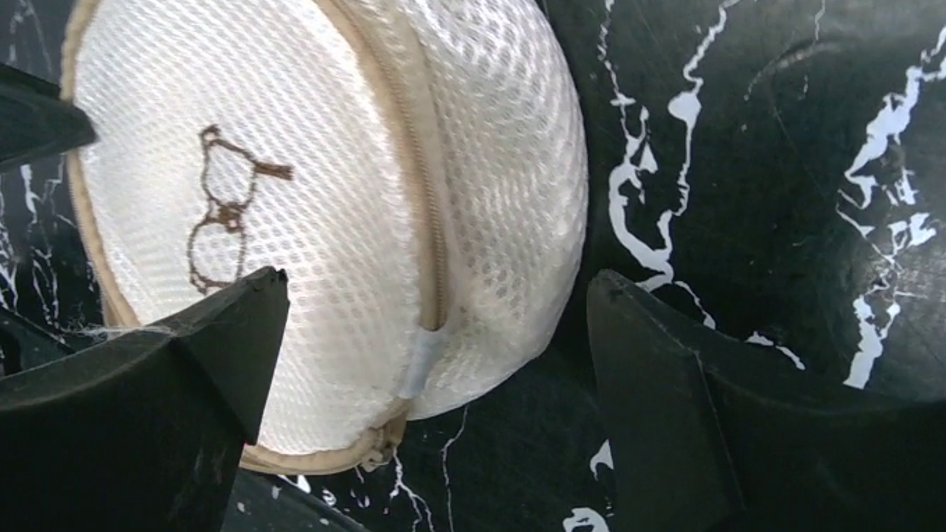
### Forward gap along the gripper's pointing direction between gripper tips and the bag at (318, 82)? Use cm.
Estimated 3.7 cm.

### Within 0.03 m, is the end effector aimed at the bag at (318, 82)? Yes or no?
no

